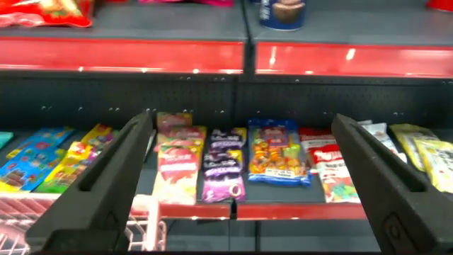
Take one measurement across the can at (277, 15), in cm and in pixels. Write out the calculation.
Actual span ~ 6.0 cm
Opposite edges: (260, 15), (304, 15)
Span in the image = 304 - 260 = 44 px
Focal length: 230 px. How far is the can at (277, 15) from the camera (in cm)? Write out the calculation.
Depth = focal length * actual span / span in the image = 230 * 6.0 / 44 = 31.4 cm
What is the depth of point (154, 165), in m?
0.649
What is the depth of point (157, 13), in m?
0.373
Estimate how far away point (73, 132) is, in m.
0.759
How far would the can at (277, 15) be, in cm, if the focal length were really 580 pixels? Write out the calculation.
Depth = focal length * actual span / span in the image = 580 * 6.0 / 44 = 79.1 cm
